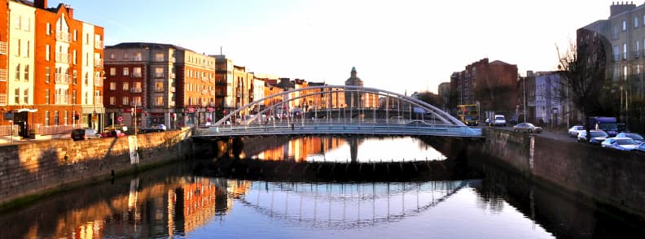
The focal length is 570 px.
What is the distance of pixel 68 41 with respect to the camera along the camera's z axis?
165 ft

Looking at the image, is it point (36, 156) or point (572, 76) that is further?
point (572, 76)

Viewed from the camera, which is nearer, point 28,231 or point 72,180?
point 28,231

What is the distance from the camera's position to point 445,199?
34.4 metres

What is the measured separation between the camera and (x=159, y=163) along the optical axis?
47.5 metres

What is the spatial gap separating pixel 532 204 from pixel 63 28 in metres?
40.6

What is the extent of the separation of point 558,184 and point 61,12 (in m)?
41.6

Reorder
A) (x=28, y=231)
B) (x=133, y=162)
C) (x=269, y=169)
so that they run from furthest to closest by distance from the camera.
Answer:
(x=269, y=169) > (x=133, y=162) > (x=28, y=231)

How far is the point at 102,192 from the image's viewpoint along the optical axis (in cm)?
3391

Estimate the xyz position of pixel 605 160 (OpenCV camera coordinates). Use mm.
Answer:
(13024, 1893, 26266)

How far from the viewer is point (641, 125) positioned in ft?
146

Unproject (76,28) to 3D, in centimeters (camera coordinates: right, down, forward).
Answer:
(-2235, -826, 5194)

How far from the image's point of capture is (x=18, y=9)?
1672 inches

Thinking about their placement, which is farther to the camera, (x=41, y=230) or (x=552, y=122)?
(x=552, y=122)

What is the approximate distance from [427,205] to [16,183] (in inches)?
845

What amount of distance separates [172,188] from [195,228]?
39.9 feet

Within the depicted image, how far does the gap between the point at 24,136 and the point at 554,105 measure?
6041cm

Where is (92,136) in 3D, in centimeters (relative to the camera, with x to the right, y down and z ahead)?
(-1806, 131, 4481)

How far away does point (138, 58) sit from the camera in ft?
252

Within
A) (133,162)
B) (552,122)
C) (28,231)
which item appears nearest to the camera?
(28,231)

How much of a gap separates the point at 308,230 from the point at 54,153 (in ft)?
50.6

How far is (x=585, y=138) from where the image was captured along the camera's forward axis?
40031mm

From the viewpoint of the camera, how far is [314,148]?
77.7m
